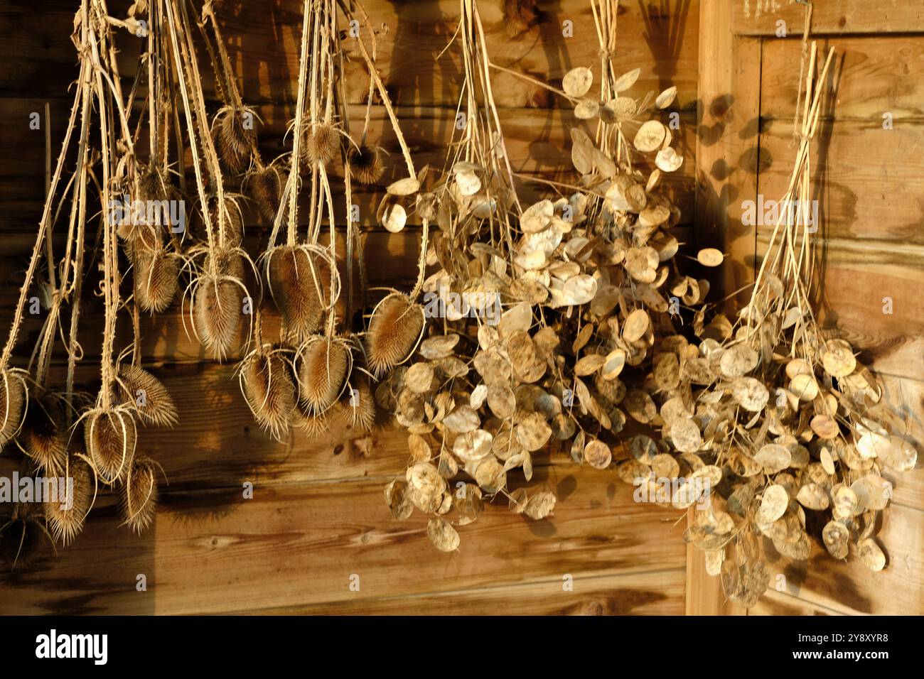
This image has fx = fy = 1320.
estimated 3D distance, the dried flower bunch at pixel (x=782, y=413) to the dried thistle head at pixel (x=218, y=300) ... 43.5 cm
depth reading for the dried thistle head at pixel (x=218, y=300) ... 94.7 cm
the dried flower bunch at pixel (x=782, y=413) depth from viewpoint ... 102.0 cm
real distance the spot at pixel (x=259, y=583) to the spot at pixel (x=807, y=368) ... 47.0 cm
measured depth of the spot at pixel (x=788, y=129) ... 108.0 cm
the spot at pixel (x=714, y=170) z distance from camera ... 109.8 cm
